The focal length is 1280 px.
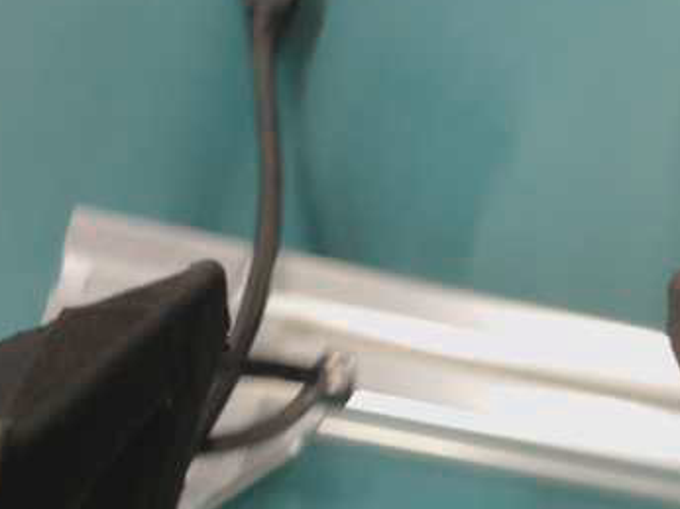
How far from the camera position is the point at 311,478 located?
0.923 ft

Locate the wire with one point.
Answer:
[272,168]

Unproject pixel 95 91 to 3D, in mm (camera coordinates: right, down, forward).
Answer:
(-58, -39, 309)

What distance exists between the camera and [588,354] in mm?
273

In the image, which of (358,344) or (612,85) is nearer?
(358,344)

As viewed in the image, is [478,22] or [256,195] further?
[478,22]

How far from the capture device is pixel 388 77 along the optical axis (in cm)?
32.8

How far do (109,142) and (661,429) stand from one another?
143 millimetres

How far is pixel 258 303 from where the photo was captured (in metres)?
0.26

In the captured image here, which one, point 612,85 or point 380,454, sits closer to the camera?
point 380,454

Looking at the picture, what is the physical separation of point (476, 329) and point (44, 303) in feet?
0.31

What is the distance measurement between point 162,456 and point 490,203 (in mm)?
201

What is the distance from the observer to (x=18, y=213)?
0.960 feet

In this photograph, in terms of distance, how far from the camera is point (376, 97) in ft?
1.07

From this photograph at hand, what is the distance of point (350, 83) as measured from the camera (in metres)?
0.33

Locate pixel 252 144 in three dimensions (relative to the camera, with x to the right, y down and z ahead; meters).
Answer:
(-0.021, -0.027, 0.312)

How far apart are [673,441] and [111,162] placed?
0.468ft

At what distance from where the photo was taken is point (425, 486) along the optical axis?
0.29 meters
